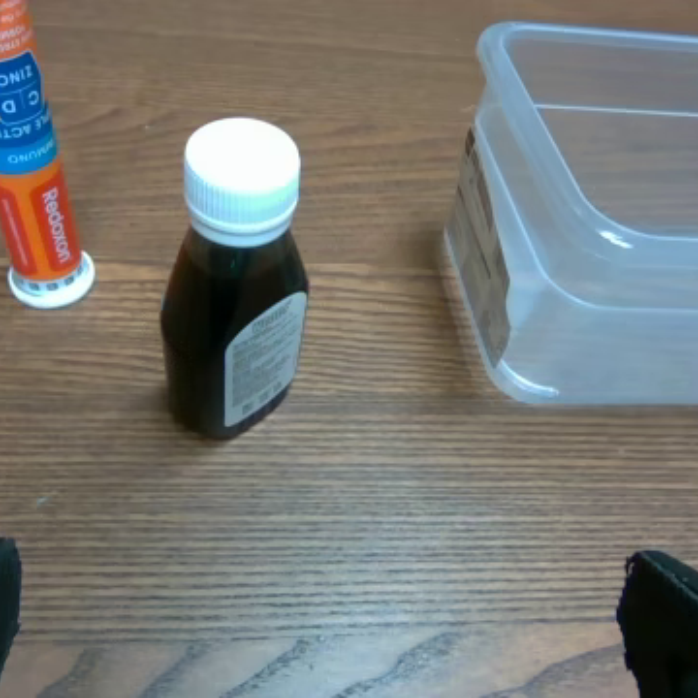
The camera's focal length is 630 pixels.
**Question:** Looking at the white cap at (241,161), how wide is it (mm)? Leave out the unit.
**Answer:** 28

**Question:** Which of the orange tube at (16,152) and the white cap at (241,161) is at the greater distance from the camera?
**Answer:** orange tube

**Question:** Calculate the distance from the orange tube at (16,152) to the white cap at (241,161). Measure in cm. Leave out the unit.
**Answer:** 10

